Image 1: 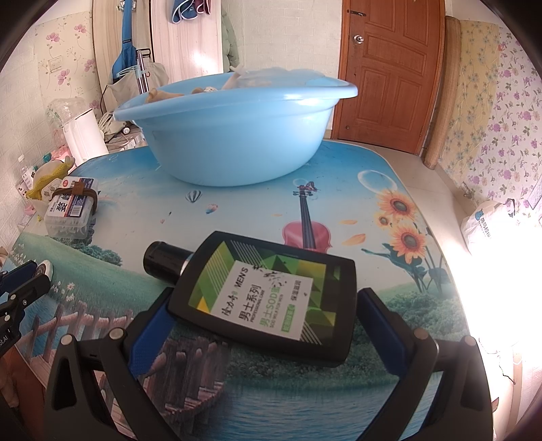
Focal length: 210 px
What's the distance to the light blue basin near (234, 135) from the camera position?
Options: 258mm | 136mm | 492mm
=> 136mm
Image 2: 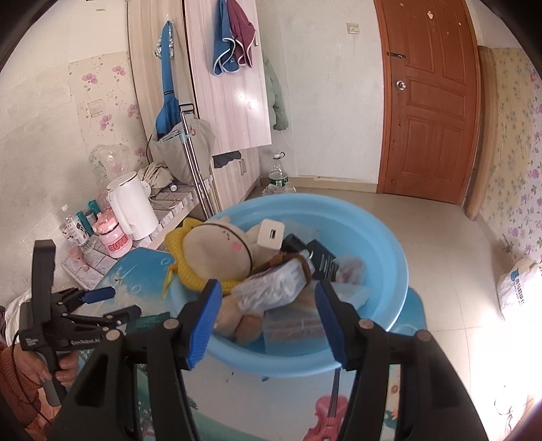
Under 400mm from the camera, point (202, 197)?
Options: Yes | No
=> No
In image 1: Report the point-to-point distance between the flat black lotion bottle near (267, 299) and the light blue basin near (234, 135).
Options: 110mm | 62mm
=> 110mm
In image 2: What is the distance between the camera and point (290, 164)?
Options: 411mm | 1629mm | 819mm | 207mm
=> 1629mm
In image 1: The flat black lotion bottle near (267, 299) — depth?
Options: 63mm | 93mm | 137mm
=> 93mm
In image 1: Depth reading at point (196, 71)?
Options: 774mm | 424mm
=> 774mm
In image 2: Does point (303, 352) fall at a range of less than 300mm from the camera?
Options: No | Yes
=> Yes
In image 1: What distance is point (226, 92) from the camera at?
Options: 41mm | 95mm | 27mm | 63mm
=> 95mm
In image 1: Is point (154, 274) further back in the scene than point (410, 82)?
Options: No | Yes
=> No
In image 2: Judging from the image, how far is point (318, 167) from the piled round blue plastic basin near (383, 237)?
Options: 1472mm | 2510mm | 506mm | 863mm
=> 1472mm
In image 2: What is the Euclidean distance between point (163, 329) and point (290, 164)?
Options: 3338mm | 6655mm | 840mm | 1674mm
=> 1674mm
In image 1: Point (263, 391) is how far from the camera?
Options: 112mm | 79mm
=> 79mm
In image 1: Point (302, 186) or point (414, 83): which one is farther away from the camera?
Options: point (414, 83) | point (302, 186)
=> point (414, 83)
